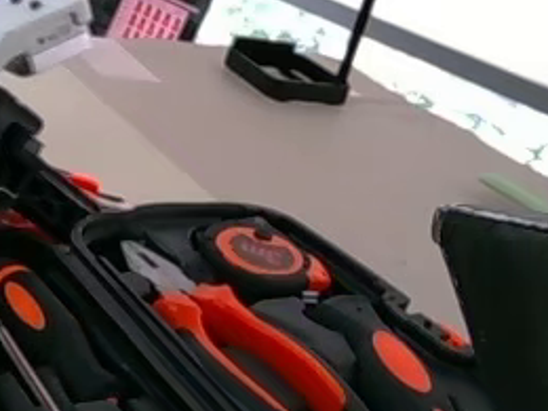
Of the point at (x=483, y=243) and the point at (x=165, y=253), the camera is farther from the point at (x=165, y=253).
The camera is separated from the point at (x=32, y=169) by 38 cm.
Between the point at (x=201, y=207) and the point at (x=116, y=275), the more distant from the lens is the point at (x=201, y=207).
